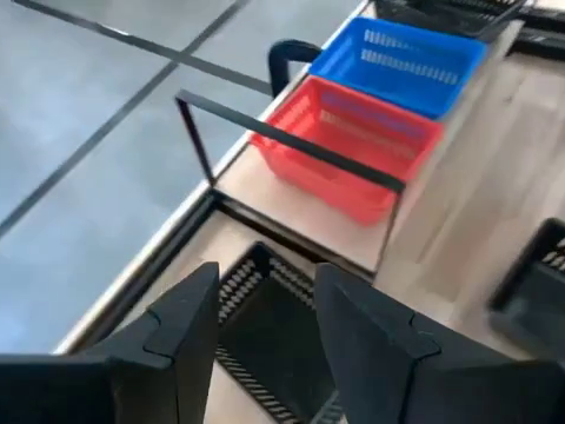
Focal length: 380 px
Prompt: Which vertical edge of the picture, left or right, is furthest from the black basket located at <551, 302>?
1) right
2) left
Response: 2

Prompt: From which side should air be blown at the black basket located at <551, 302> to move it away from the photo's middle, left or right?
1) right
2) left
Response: 2

